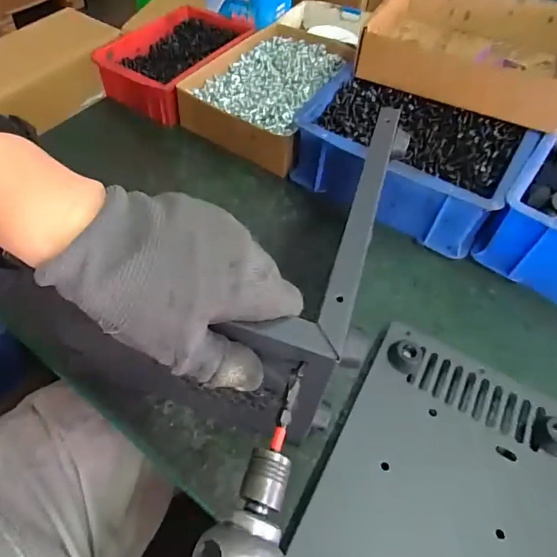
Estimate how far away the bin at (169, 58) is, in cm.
60.7
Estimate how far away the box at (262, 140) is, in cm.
55.7
